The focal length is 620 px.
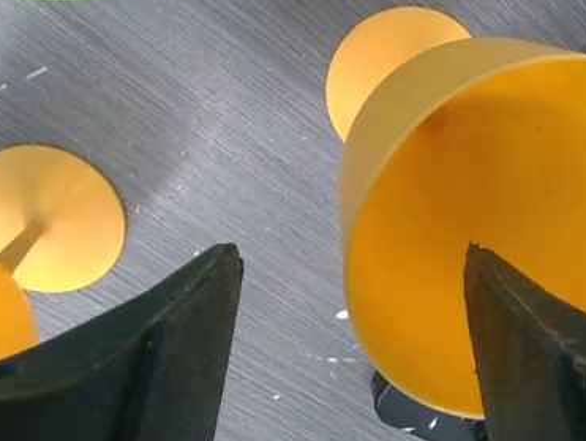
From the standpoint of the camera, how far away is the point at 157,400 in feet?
0.305

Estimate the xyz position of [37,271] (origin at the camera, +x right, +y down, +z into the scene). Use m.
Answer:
(-0.121, 0.024, 0.311)

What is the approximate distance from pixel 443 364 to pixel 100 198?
7.70 inches

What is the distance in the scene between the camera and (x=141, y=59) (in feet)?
0.896

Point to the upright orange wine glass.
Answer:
(542,195)

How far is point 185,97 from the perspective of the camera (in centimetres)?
28.0

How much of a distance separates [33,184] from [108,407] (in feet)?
0.790

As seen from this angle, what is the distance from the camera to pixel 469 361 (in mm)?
157

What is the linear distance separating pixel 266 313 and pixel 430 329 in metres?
0.168

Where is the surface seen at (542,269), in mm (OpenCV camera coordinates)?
(74, 15, 177)

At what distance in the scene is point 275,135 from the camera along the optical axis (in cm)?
28.6

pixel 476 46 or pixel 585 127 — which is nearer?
pixel 476 46

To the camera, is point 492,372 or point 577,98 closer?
point 492,372

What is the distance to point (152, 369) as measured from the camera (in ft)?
0.296

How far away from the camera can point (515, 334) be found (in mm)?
98

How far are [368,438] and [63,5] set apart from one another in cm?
27.2

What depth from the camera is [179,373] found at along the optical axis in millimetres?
103

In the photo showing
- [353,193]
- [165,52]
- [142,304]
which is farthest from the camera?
[165,52]
